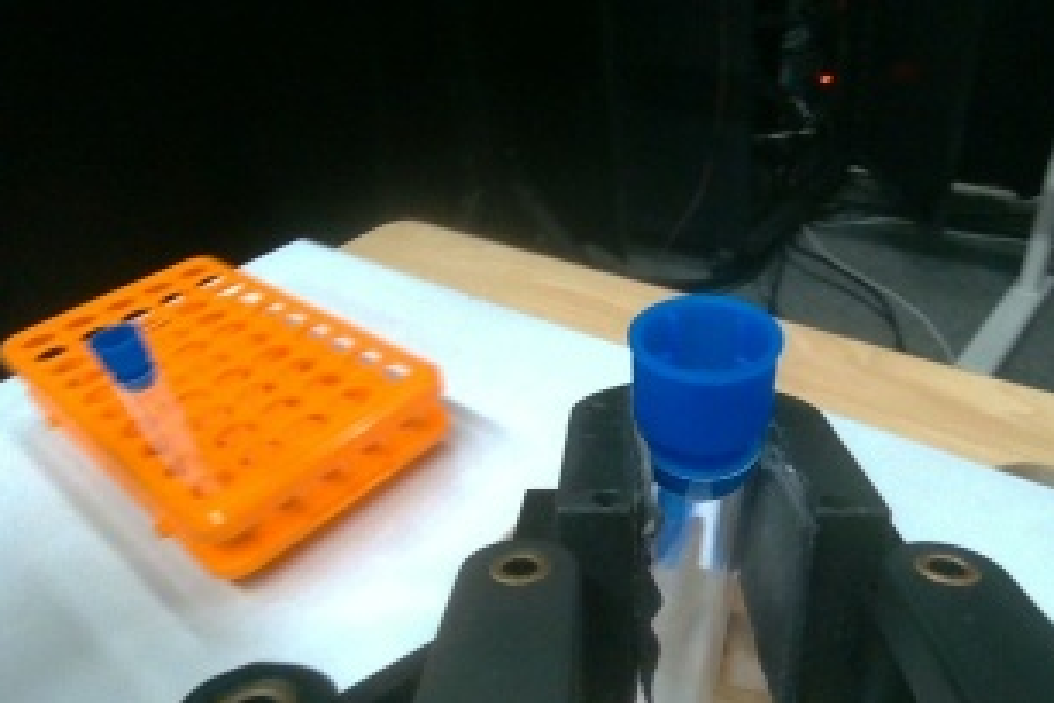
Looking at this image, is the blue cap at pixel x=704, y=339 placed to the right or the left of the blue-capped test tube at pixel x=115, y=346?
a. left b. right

b

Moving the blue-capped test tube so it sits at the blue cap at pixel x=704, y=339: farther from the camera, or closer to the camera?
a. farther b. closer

b

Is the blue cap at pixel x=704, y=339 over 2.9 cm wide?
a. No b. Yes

a

